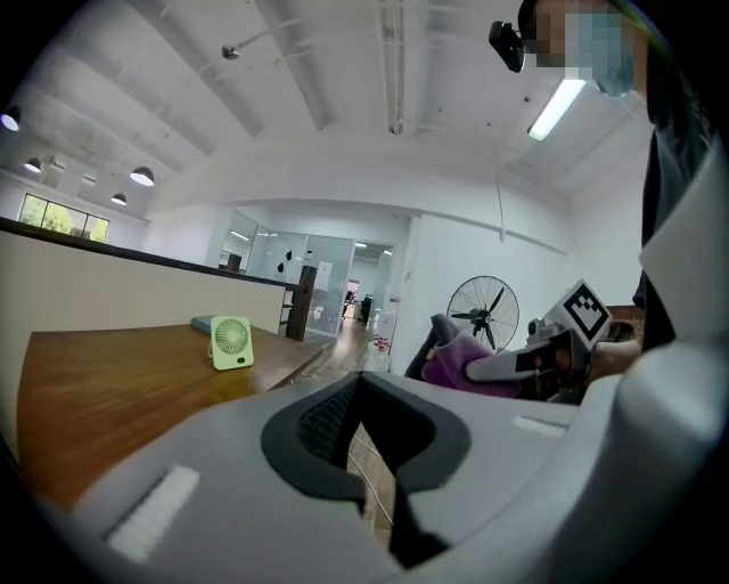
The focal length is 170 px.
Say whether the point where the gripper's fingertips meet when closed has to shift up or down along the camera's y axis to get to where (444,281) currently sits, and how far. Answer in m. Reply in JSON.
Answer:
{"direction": "up", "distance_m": 0.152}

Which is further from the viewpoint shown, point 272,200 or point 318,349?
point 272,200

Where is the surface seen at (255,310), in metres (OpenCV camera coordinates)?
(-0.732, 0.147, 1.093)

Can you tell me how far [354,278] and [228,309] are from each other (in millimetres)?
3518

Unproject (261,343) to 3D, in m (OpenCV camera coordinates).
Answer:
(-0.440, 0.241, 0.686)

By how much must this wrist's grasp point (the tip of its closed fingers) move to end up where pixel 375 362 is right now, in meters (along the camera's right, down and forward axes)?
(0.166, 0.781, 1.780)

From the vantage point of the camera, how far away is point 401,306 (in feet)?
8.52

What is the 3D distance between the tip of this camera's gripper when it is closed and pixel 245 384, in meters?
0.46

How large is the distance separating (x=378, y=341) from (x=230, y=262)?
246.8 cm

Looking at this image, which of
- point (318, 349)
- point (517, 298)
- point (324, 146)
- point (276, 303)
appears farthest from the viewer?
point (324, 146)

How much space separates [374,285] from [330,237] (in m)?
1.57

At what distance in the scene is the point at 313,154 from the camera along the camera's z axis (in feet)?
6.98

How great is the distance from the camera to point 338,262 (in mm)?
3928

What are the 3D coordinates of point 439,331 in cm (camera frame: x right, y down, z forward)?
(9.7, 5.1, 19.8)

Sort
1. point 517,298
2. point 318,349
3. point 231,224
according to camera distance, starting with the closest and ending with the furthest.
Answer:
point 318,349, point 517,298, point 231,224

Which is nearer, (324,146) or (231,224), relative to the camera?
(324,146)

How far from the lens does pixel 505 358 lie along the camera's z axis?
0.14 metres

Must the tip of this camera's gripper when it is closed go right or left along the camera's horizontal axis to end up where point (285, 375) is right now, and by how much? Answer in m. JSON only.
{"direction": "left", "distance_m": 0.244}

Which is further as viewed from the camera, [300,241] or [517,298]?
[300,241]

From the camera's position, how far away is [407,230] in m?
3.66

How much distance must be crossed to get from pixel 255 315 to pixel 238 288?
0.27 m

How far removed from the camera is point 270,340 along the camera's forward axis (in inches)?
29.93

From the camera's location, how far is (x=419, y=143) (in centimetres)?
192.5

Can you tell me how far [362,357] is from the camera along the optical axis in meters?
2.83

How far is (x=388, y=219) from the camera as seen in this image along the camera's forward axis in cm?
369.0

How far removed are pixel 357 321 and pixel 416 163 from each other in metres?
3.58

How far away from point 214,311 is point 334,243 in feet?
11.31
